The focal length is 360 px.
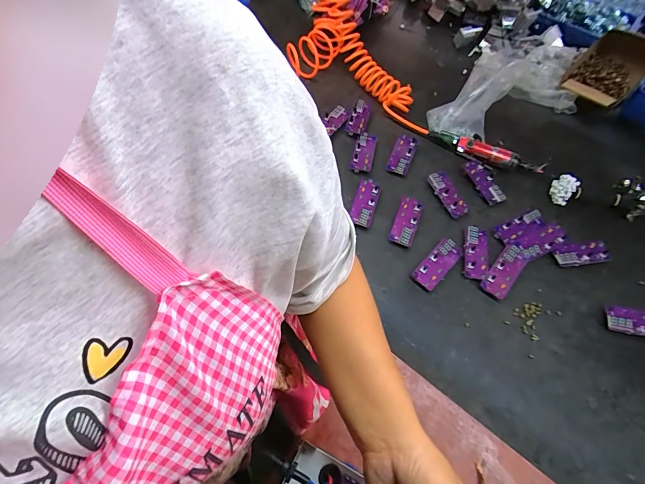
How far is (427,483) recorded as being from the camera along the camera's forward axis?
29.0cm

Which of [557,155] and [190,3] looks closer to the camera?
[190,3]

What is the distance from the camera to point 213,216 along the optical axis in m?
0.175

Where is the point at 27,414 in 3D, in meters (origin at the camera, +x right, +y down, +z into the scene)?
(-0.130, 0.076, 0.159)

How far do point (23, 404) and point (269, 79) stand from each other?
18.5cm

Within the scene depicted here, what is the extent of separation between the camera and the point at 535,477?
1.680 ft

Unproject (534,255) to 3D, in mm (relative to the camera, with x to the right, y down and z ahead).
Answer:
(424, 27, 720)

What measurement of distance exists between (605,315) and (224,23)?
2.595 feet

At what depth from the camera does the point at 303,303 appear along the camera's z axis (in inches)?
14.41

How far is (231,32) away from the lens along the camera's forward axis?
0.523ft

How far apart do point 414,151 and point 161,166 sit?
2.482 feet

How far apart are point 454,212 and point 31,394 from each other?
74.6cm

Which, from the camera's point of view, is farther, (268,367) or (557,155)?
(557,155)

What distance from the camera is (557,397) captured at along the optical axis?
60.9 centimetres

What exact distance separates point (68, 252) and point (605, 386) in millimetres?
792

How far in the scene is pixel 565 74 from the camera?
0.918 metres

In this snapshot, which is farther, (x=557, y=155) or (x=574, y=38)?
(x=574, y=38)

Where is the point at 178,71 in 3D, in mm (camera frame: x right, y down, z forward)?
(-60, -71, 150)

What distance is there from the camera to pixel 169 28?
0.470 ft

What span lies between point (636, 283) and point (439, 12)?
0.864m

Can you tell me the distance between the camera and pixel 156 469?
7.65 inches

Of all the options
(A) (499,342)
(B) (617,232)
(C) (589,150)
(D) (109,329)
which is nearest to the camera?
(D) (109,329)

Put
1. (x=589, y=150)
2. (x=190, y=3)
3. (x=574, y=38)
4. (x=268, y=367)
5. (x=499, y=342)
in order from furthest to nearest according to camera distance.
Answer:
(x=574, y=38) > (x=589, y=150) > (x=499, y=342) > (x=268, y=367) > (x=190, y=3)
